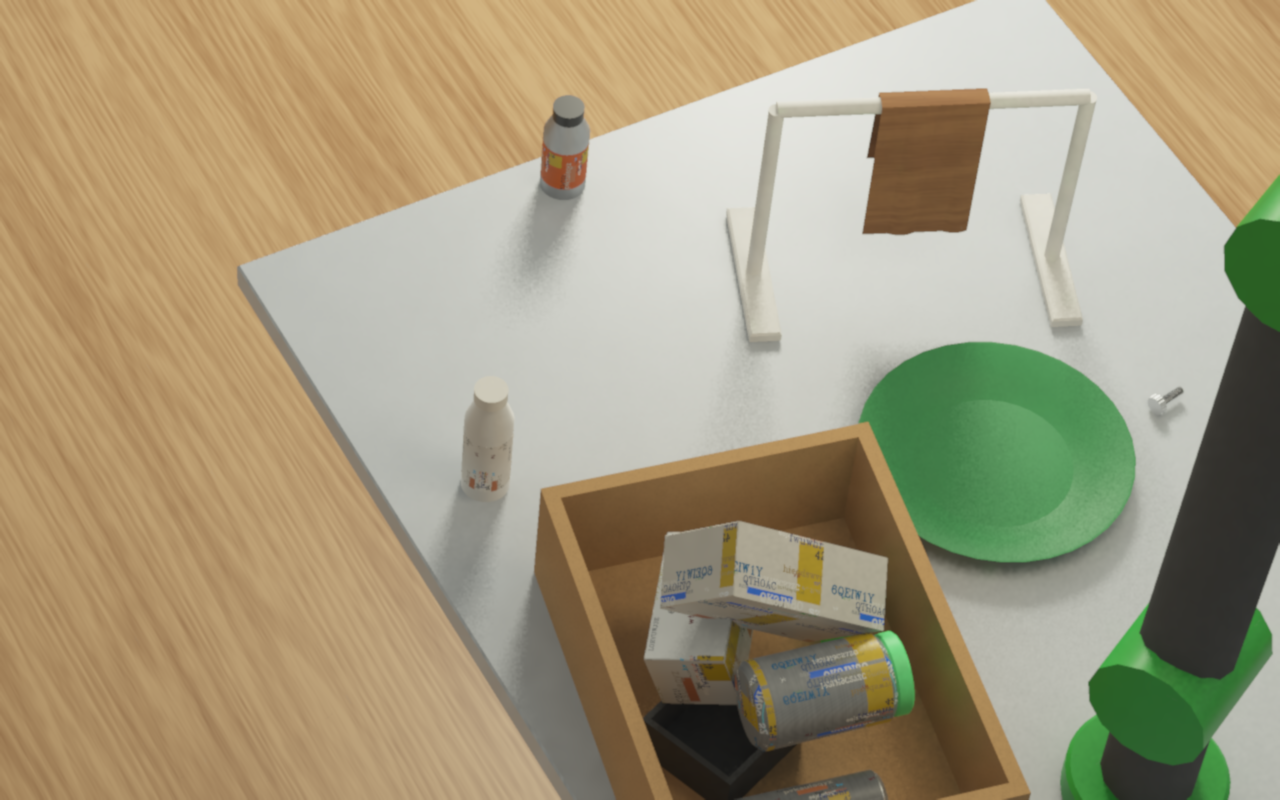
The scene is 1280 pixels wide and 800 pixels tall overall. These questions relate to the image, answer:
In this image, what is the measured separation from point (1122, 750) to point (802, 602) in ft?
0.984

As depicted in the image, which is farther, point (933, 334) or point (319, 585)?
point (319, 585)

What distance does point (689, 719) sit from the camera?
330.0 cm

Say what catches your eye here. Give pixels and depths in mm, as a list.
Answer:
- box [773, 582]: 3139 mm
- plate [1002, 450]: 3514 mm

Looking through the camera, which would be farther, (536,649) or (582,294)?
(582,294)

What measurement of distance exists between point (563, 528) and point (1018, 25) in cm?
88.5

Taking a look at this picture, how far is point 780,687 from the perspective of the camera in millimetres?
3160

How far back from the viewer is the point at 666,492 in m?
3.339

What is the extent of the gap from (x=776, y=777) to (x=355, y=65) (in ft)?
5.524

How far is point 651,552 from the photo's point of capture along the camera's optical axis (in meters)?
3.403

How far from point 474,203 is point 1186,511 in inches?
37.30

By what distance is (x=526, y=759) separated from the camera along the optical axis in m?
4.093

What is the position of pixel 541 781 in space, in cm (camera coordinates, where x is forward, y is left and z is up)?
(407.7, 10.4, -40.4)

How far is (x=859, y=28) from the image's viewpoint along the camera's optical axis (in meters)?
4.817

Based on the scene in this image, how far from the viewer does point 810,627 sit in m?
3.216

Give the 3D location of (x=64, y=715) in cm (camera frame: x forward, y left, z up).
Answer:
(408.6, 61.2, -33.5)

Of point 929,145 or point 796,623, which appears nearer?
point 796,623

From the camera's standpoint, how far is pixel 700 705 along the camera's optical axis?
10.858 feet
